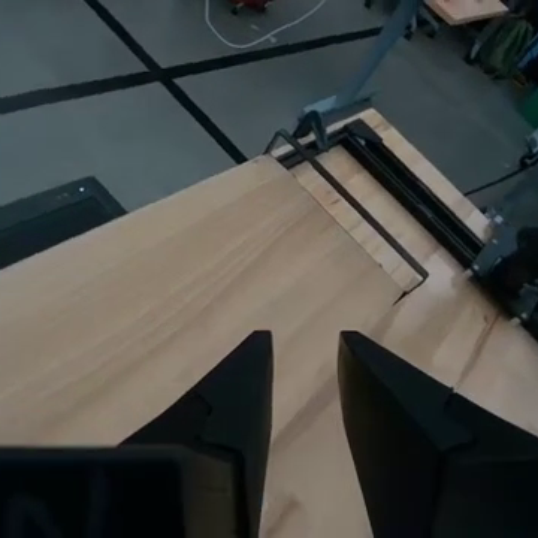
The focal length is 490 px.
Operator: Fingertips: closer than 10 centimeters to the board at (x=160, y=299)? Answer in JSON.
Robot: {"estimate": false}
